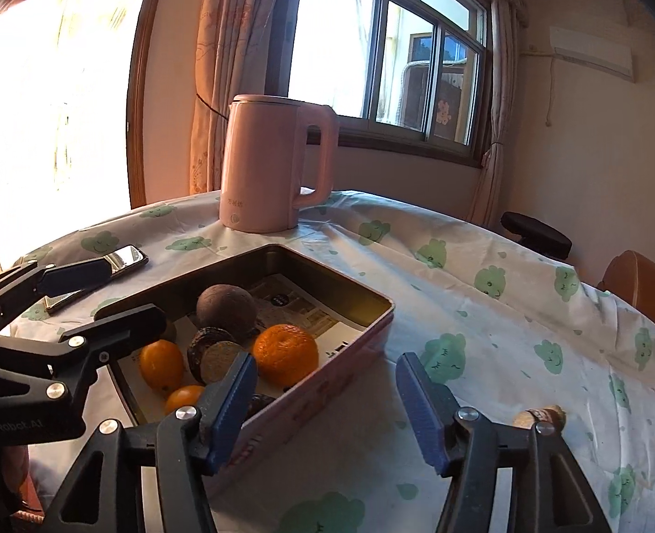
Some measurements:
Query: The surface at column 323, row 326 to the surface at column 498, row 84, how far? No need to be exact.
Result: 236 cm
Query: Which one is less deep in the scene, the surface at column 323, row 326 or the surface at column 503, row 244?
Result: the surface at column 323, row 326
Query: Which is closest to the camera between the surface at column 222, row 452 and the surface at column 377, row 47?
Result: the surface at column 222, row 452
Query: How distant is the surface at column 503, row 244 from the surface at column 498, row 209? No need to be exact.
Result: 229 cm
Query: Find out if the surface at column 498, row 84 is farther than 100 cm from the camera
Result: yes
